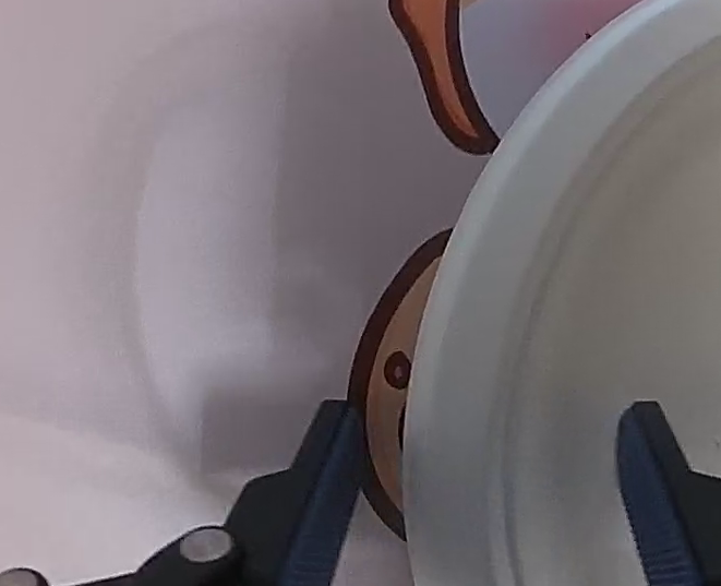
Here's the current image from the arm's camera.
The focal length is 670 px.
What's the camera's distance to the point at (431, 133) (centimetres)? 13.7 centimetres
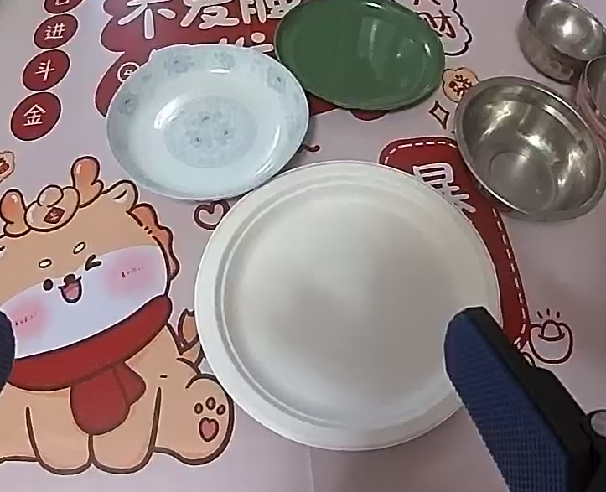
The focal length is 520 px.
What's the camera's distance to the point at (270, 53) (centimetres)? 51.1 centimetres
